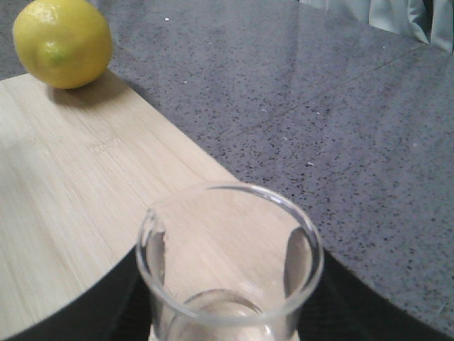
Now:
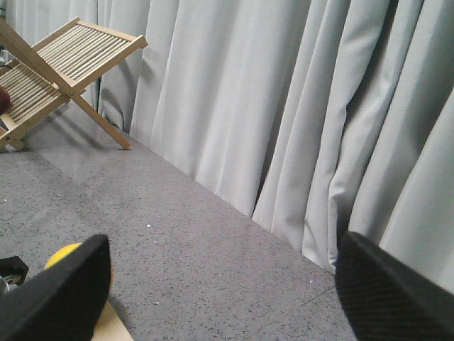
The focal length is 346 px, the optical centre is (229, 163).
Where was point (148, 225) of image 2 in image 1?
[167, 19]
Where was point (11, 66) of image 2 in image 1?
out of view
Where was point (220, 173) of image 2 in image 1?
out of view
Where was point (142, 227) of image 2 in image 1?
[160, 21]
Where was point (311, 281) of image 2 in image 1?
[384, 47]
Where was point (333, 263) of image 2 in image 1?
[415, 20]
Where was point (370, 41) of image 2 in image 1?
out of view
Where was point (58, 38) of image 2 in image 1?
out of view
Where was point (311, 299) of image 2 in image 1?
[386, 62]
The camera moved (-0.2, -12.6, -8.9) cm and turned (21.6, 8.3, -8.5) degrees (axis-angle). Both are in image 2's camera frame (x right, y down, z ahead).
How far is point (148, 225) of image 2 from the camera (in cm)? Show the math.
In image 1: (167, 19)
Lens distortion: small
With the camera's turn undone = (167, 19) rotated by (-21.6, -8.3, 8.5) degrees = (132, 144)
Disparity in y = 144 - 225 = -81 px
Pixels from centre = 144 - 163 = -19 px
Depth = (focal length × move down - pixels from centre × move ahead) / disparity = (346 × (-12.6) - (-19) × (-8.9)) / (-81) = (-4359.6 - 169.1) / (-81) = -4528.7 / (-81) = 55.9 cm
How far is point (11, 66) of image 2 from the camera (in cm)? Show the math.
In image 1: out of view, so can't triangulate
Depth by eye ≈ 97.4 cm
